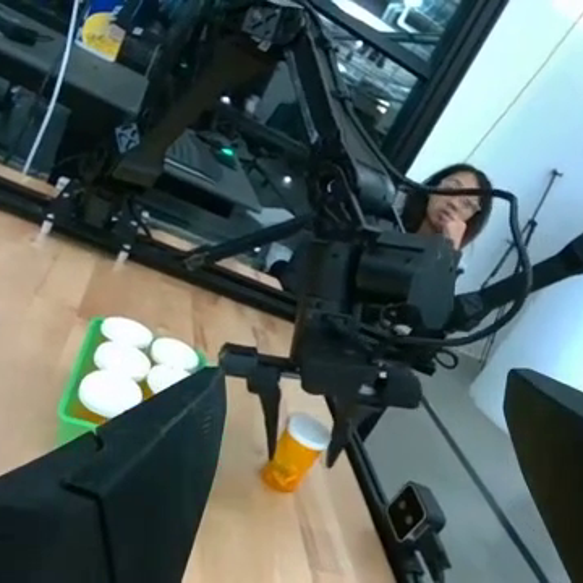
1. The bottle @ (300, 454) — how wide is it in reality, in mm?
37 mm
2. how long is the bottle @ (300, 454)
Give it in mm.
74 mm
